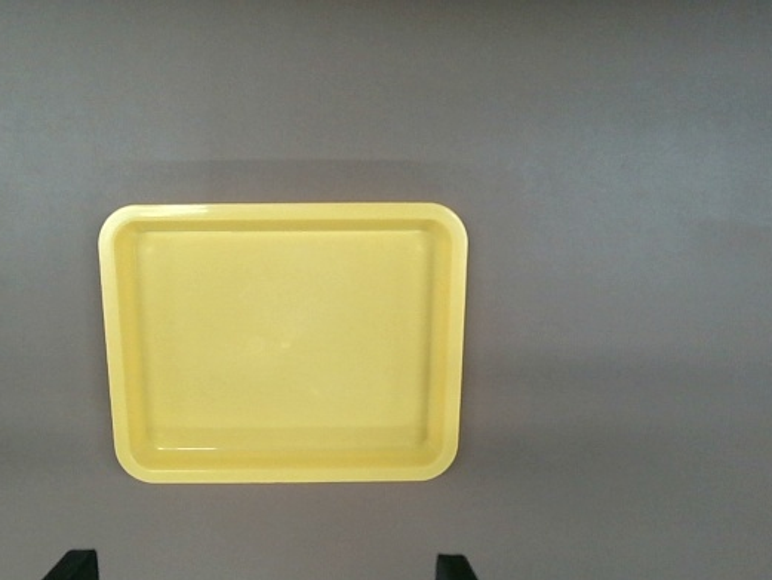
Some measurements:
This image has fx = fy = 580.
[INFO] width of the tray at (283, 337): 33.0 centimeters.
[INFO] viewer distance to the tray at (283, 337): 56.1 centimeters.
